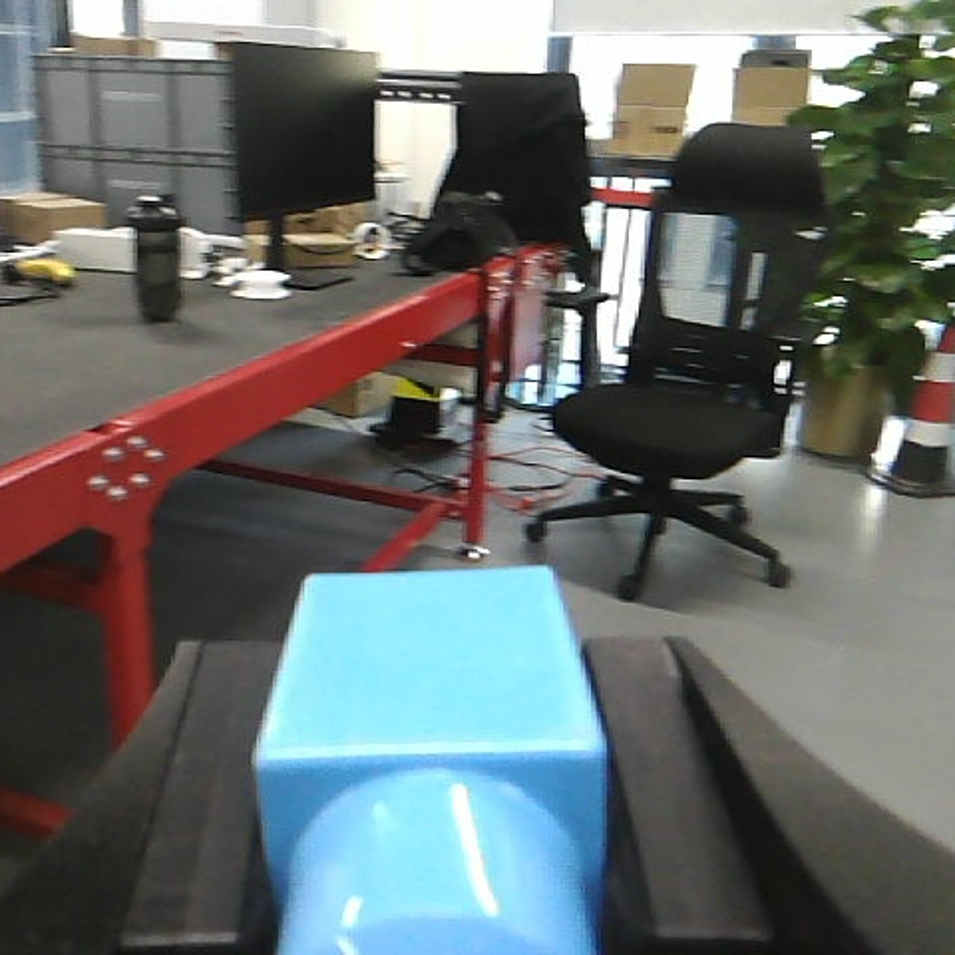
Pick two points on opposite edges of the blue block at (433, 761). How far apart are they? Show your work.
Physical size ~ 3.0 cm
Endpoints: (255, 761), (605, 761)
Size in pixels = 605 - 255 = 350 px
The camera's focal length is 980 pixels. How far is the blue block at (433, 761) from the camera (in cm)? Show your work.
Depth = focal length * physical size / size in pixels = 980 * 3.0 / 350 = 8.4 cm
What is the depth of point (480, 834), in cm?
7.9
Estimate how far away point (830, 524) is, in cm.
268.9
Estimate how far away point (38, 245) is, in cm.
220.4
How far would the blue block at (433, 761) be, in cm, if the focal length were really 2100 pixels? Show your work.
Depth = focal length * physical size / size in pixels = 2100 * 3.0 / 350 = 18.0 cm
